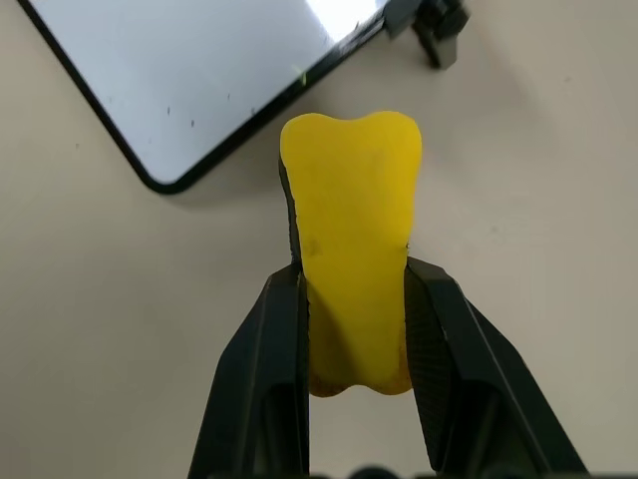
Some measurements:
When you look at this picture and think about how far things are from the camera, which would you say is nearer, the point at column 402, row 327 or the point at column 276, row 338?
point at column 276, row 338
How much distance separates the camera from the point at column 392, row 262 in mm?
89
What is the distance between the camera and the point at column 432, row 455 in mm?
74
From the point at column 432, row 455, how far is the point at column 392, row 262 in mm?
39
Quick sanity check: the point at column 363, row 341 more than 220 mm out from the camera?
No
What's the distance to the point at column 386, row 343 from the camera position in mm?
89
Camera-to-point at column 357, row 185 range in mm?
90
